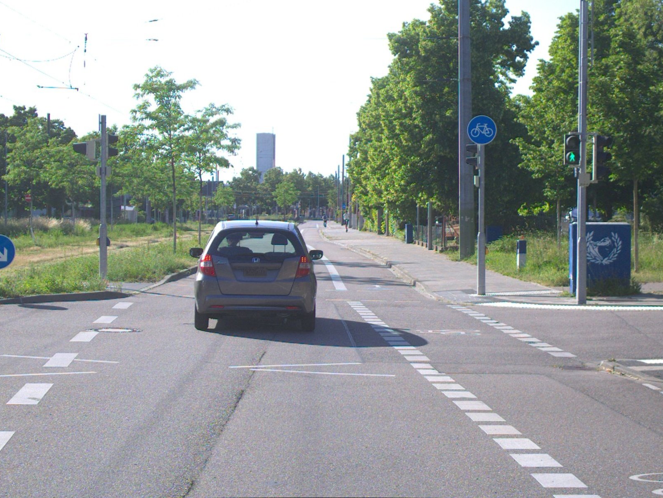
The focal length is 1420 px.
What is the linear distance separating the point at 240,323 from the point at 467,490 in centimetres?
1093

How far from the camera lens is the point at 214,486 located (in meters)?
8.23

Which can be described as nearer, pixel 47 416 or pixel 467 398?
pixel 47 416

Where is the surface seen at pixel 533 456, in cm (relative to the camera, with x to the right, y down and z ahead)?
(133, 136, 942)

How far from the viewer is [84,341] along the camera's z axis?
17.8 meters

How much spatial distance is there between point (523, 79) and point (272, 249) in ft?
134

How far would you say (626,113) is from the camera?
112 ft

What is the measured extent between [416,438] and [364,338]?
8908 millimetres

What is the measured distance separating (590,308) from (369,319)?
4644 mm

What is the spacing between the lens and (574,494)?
8.08m

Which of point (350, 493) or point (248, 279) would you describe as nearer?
point (350, 493)

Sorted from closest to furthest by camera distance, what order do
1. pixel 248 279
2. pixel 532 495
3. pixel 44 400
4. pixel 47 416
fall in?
pixel 532 495
pixel 47 416
pixel 44 400
pixel 248 279

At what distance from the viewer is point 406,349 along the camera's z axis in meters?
17.6

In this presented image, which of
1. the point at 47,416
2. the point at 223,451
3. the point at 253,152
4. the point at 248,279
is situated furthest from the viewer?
the point at 253,152

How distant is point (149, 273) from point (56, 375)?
60.3 ft

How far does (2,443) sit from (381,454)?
2.63 m

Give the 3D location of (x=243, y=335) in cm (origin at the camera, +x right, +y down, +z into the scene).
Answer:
(-119, 116, 1925)

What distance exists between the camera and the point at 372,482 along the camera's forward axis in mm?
8431

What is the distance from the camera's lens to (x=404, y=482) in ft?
27.6

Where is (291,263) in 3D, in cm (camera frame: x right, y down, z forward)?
(-52, 19, 1842)

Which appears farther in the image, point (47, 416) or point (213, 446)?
point (47, 416)

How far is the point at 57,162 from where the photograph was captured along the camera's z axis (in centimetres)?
7027

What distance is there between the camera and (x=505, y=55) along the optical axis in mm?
54537
